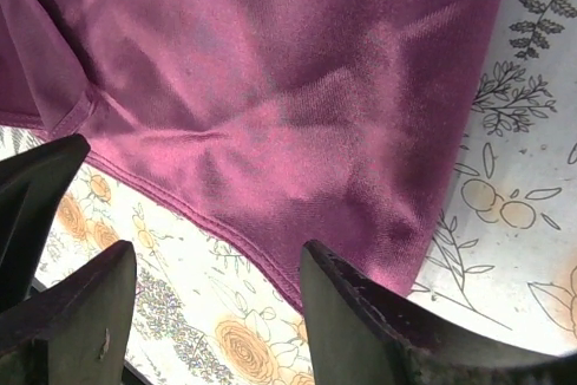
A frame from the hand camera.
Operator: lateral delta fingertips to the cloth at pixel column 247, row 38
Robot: 9 millimetres right
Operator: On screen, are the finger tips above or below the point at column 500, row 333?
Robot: Above
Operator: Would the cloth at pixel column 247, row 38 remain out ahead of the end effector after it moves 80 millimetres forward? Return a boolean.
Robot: False
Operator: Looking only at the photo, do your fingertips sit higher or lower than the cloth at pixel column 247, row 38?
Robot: Lower
